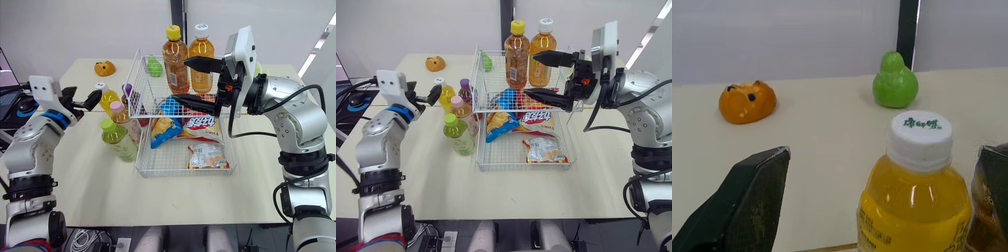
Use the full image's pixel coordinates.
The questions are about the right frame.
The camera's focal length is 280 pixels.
Grasp planning: width of the green pear at (x=895, y=83)?
=> 7.0 cm.
Which is further into the scene, the yellow bottle at (x=914, y=214) or the green pear at (x=895, y=83)?
=> The green pear.
